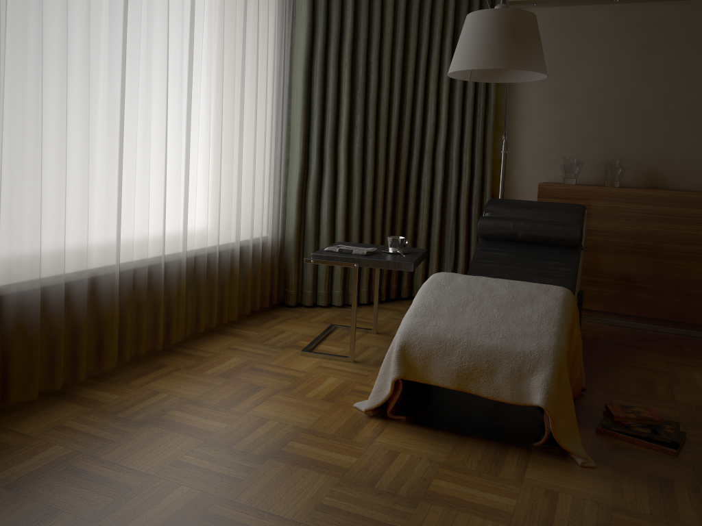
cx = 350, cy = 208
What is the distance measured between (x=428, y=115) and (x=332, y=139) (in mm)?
769

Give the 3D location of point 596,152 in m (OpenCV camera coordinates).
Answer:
(1.75, -0.40, 4.33)

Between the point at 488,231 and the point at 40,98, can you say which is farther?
the point at 488,231

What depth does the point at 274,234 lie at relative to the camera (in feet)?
12.7

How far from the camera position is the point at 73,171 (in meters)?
2.41

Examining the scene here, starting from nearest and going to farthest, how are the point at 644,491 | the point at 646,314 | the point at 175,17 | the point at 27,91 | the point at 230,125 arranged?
the point at 644,491, the point at 27,91, the point at 175,17, the point at 230,125, the point at 646,314

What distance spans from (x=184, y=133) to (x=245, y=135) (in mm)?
575

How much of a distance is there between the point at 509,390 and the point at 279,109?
2.35 meters

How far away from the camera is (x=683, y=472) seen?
204cm

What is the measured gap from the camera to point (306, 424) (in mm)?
2266

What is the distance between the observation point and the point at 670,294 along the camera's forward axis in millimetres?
3802

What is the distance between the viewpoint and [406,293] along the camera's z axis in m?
4.36

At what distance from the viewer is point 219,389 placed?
256 cm

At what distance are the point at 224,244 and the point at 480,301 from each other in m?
1.56

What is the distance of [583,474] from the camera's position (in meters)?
2.00

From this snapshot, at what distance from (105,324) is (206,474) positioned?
0.98m

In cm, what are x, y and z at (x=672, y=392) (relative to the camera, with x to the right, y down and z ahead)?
(148, 85, 280)

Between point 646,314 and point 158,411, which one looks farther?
point 646,314

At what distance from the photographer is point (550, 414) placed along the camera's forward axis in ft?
6.62

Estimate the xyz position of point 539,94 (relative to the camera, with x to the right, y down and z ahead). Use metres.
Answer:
(1.39, -0.84, 4.46)

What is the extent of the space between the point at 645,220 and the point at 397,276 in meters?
1.65

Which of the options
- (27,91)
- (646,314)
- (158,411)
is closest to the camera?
(27,91)
